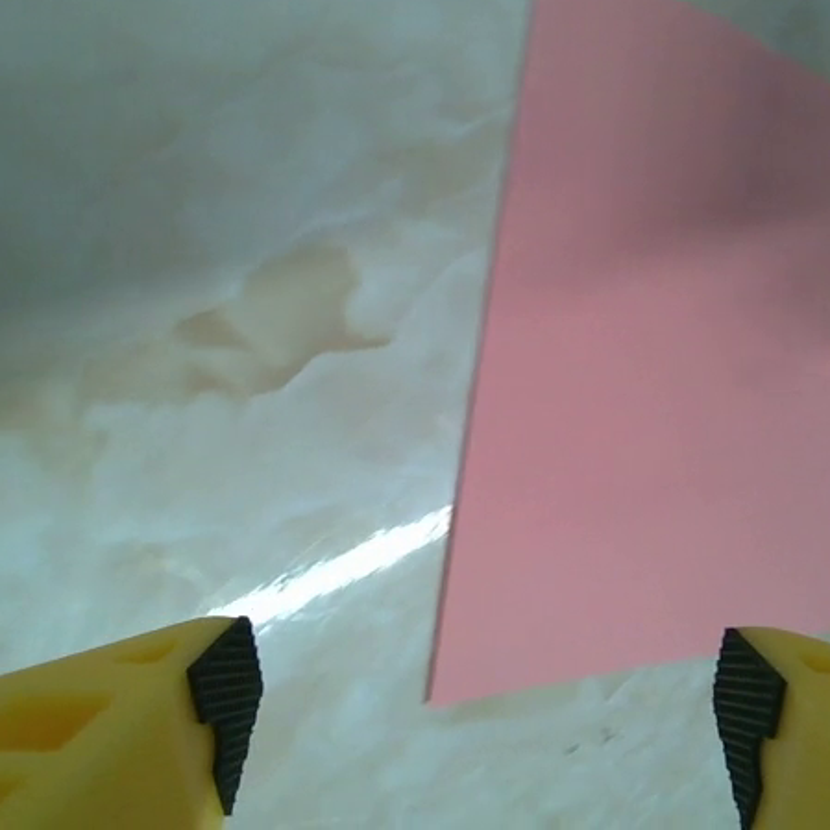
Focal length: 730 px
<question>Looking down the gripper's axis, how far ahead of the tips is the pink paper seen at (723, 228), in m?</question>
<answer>0.154m</answer>
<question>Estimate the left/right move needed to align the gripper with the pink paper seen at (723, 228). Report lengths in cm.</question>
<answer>Right: 7.2cm</answer>
